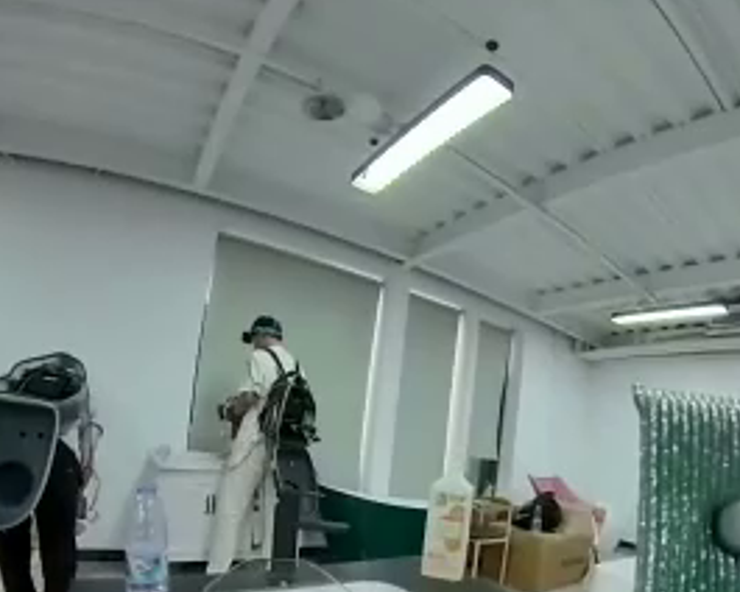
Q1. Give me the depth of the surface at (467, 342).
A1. 445 cm

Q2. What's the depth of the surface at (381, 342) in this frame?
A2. 394 cm

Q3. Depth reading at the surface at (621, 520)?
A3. 388 cm

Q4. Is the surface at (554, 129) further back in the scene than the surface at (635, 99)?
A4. yes

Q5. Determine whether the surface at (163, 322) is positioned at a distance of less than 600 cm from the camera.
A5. yes

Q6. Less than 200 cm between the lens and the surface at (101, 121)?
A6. no

